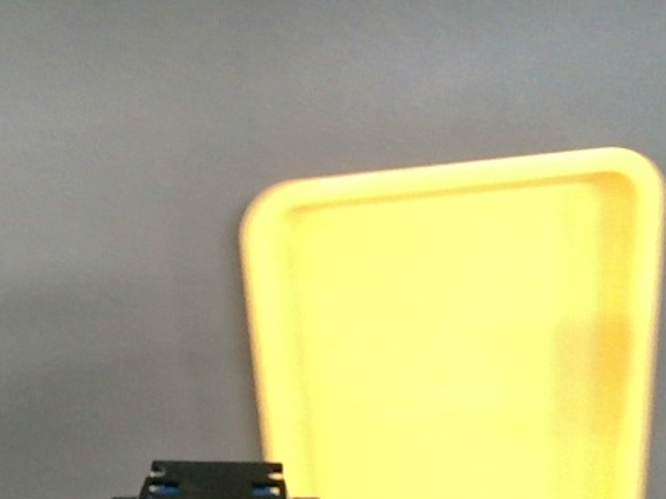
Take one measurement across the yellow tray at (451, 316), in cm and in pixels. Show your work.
Physical size ≈ 27.0 cm
Edge pixels: (260, 402), (651, 364)
Apparent size = √((651 − 260)² + (402 − 364)²) = 393 px
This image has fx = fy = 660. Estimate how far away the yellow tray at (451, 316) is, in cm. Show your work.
Depth = focal length × physical size ÷ apparent size = 660 × 27.0 ÷ 393 = 45.3 cm
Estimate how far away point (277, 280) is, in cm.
42.9
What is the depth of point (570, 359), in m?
0.471
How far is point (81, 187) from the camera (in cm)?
43.6
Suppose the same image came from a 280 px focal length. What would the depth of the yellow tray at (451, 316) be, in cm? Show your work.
Depth = focal length × physical size ÷ apparent size = 280 × 27.0 ÷ 393 = 19.2 cm
